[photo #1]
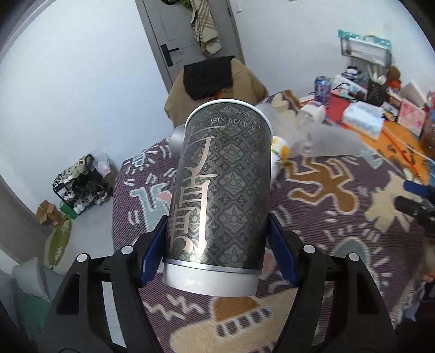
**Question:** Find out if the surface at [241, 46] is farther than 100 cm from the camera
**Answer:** Yep

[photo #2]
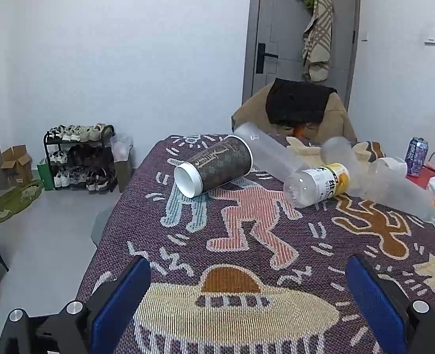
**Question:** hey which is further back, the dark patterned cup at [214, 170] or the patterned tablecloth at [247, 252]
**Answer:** I think the dark patterned cup.

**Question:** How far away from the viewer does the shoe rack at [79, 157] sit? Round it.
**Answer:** 175 cm or so.

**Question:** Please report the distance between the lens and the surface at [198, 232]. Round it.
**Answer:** It's roughly 35 cm from the lens.

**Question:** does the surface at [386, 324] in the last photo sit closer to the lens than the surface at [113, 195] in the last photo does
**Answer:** Yep

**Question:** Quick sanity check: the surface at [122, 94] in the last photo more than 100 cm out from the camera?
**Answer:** Yep

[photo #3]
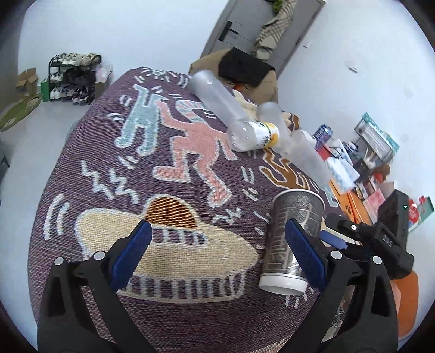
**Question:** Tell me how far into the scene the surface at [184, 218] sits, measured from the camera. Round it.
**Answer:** Somewhere near 21 cm.

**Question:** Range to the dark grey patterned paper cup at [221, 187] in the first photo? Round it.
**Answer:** Around 10 cm.

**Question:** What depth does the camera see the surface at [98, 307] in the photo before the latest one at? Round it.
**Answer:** About 7 cm.

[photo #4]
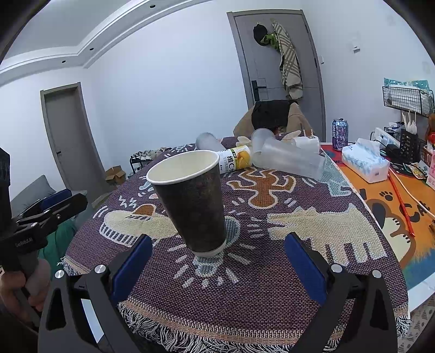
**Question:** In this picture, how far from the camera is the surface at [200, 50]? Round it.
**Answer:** About 143 cm from the camera.

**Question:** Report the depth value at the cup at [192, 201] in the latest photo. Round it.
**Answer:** 17 cm, roughly.

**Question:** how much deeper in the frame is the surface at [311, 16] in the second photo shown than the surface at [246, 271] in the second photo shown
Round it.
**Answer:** The gap is 117 cm.

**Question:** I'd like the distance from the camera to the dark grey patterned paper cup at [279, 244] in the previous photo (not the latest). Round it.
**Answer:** Its depth is about 18 cm.

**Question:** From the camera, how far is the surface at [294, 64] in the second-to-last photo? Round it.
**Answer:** About 138 cm.

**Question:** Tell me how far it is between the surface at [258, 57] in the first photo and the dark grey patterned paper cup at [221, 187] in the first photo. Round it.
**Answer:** Around 171 cm.

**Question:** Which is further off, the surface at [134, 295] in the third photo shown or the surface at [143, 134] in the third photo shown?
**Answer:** the surface at [143, 134] in the third photo shown

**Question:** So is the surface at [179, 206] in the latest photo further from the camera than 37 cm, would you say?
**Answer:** Nope

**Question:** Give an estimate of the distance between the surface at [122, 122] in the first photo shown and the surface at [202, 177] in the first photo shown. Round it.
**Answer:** roughly 169 cm

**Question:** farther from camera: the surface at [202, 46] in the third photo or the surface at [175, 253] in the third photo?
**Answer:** That would be the surface at [202, 46] in the third photo.

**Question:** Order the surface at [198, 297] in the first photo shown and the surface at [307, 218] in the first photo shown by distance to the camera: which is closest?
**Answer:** The surface at [198, 297] in the first photo shown is nearer.

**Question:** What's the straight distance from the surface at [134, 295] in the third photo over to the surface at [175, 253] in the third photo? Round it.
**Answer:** I get 7 cm.

